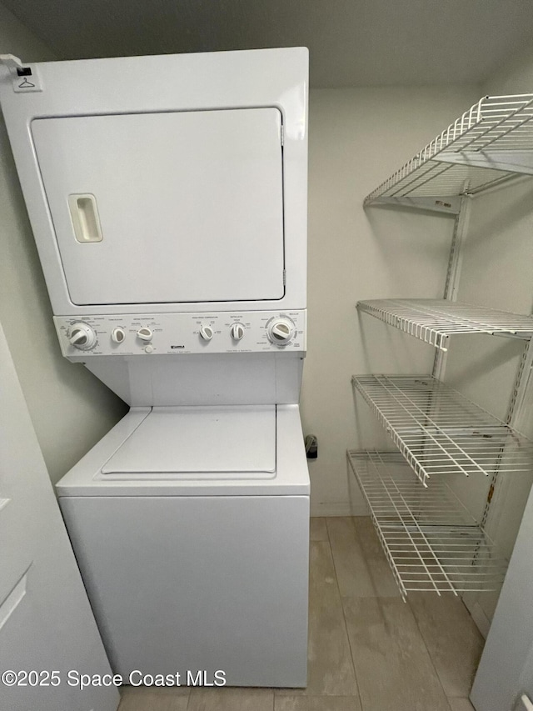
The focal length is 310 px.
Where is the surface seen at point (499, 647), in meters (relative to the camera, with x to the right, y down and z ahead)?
(0.85, 1.06, 1.11)

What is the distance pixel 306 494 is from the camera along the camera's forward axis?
3.13 ft

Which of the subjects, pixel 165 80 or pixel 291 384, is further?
pixel 291 384

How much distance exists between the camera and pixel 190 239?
1.01 metres

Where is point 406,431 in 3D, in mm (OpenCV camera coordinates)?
(651, 351, 1421)

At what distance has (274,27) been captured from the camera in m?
1.10

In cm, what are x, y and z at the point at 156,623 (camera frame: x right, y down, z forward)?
(-41, 101, 115)

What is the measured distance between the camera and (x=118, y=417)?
1.59 m

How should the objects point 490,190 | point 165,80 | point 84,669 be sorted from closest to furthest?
point 165,80 < point 84,669 < point 490,190

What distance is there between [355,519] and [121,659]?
151cm

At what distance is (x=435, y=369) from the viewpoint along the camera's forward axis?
1.87 metres

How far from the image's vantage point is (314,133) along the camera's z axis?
1.52 m

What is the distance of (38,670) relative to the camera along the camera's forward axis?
0.85 meters

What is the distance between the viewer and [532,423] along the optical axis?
1.20 meters

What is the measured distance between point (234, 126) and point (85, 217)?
563 millimetres

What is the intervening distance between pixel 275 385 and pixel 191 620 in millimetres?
932

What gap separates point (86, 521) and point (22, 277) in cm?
86

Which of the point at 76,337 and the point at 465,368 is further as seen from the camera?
the point at 465,368

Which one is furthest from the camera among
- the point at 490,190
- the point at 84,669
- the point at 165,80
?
the point at 490,190

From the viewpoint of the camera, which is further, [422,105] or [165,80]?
[422,105]

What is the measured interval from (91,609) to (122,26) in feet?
6.80

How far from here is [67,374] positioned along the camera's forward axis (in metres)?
1.25

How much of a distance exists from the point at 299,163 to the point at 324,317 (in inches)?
38.0
